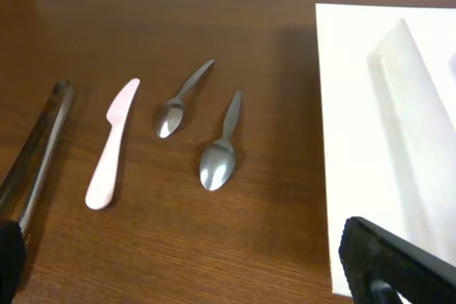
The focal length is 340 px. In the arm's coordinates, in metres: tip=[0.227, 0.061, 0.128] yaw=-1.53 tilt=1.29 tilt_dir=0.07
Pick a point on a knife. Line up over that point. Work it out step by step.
Knife: pixel (113, 143)
Spot straight below the gripper: below the image
Gap right in the image: about -0.076 m
Gap up in the image: about 0.167 m
Image right, in the arm's axes = (cos(yaw), sin(yaw)) = (cos(-1.53), sin(-1.53)) = (0.041, -0.999)
Image up, in the arm's axes = (-sin(yaw), cos(yaw)) = (0.999, 0.041)
Move = gap right * image right + gap up * image up = -0.076 * (0.041, -0.999) + 0.167 * (0.999, 0.041) = (0.164, 0.083) m
Goal = tip + move = (0.227, 0.061) + (0.164, 0.083) = (0.391, 0.144) m
Distance to move = sqrt(0.164^2 + 0.083^2) = 0.184 m
Lined up before moving (within 0.02 m)? 0.184 >= 0.02, so no
